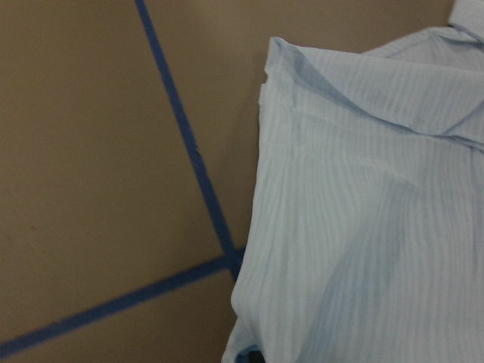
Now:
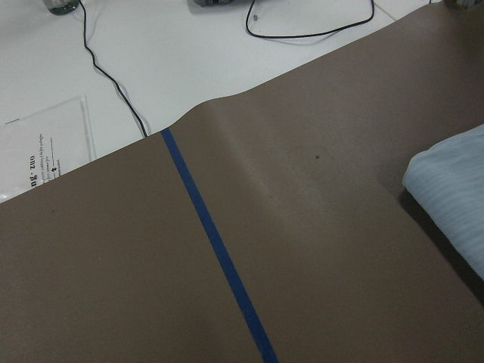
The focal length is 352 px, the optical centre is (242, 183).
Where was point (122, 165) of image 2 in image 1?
out of view
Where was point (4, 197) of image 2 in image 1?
out of view
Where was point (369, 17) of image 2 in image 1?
out of view
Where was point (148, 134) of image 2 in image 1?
out of view
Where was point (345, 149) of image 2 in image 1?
out of view
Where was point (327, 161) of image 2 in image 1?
out of view
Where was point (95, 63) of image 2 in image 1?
out of view
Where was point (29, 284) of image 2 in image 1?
out of view
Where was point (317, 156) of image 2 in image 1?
out of view
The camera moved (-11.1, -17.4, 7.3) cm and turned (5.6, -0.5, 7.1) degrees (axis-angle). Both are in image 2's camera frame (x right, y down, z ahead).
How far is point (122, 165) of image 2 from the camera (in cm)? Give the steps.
Same point in image 1: out of view, so can't triangulate
Estimated depth ~ 36.6 cm
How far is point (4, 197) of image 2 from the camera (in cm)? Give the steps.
Same point in image 1: out of view, so can't triangulate
Estimated depth ~ 49.8 cm
